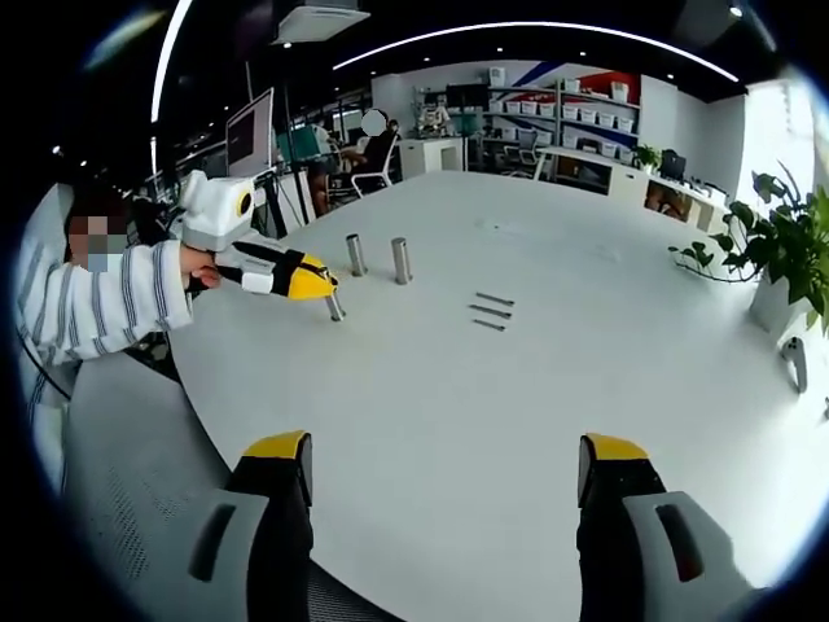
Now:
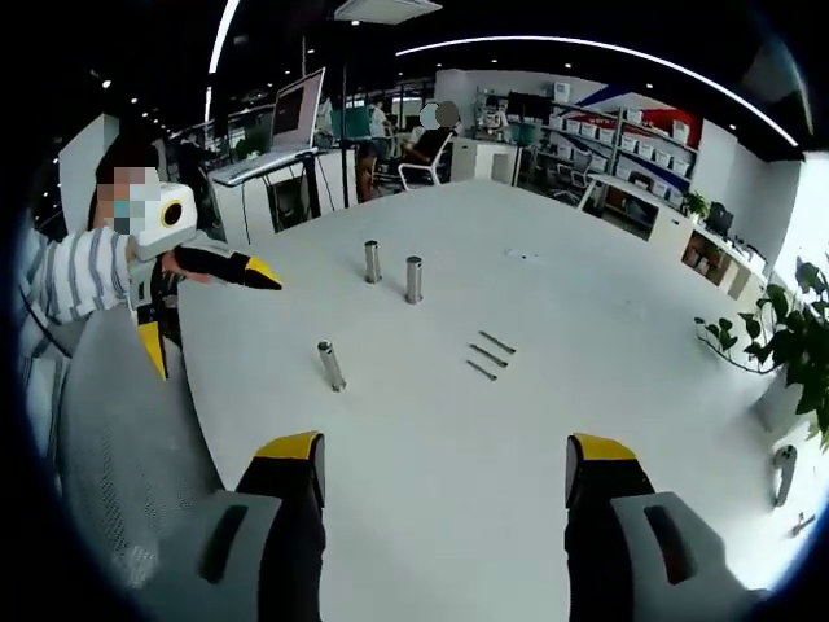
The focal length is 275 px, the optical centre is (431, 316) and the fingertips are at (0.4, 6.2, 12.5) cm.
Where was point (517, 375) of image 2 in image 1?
[521, 324]
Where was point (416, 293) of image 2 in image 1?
[405, 274]
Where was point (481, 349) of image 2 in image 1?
[481, 307]
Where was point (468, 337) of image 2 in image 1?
[466, 300]
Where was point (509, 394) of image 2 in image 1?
[517, 343]
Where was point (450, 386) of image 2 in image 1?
[462, 344]
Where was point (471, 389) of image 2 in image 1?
[481, 343]
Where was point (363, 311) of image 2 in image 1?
[359, 300]
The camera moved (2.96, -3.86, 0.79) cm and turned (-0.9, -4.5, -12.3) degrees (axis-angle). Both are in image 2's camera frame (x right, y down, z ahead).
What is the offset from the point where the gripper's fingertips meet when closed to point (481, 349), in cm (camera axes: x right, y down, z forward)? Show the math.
In image 1: (481, 307)
Lens distortion: small
With the camera's turn undone = (481, 307) rotated by (0.9, 4.5, 12.3) degrees = (505, 316)
Disparity in y = 316 − 349 = -33 px
Pixels from centre = 316 − 316 = 0 px
Depth = (focal length × move down − pixels from centre × move ahead) / disparity = (275 × (-3.86) − 0 × 0.79) / (-33) = (-1061.5 − 0) / (-33) = -1061.5 / (-33) = 32.2 cm
Right of the camera = (x − centre x) × depth / focal length = (481 − 431) × 32.2 / 275 = 5.9 cm
Down from the camera = (y − centre y) × depth / focal length = (349 − 316) × 32.2 / 275 = 3.9 cm
From the fingertips = (right, down, depth) − fingertips = (5.9, 3.9, 32.2) − (0.4, 6.2, 12.5) = (5.5, -2.3, 19.7) cm
Would the fingertips close on that exact spot? no
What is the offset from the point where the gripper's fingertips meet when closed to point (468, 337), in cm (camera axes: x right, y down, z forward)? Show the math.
In image 1: (466, 300)
Lens distortion: small
With the camera's turn undone = (466, 300) rotated by (0.9, 4.5, 12.3) degrees = (491, 306)
Disparity in y = 306 − 337 = -31 px
Pixels from centre = 306 − 316 = -10 px
Depth = (focal length × move down − pixels from centre × move ahead) / disparity = (275 × (-3.86) − (-10) × 0.79) / (-31) = (-1061.5 − (-7.9)) / (-31) = -1053.6 / (-31) = 34.0 cm
Right of the camera = (x − centre x) × depth / focal length = (468 − 431) × 34.0 / 275 = 4.6 cm
Down from the camera = (y − centre y) × depth / focal length = (337 − 316) × 34.0 / 275 = 2.6 cm
From the fingertips = (right, down, depth) − fingertips = (4.6, 2.6, 34.0) − (0.4, 6.2, 12.5) = (4.2, -3.6, 21.5) cm
Would the fingertips close on that exact spot? no
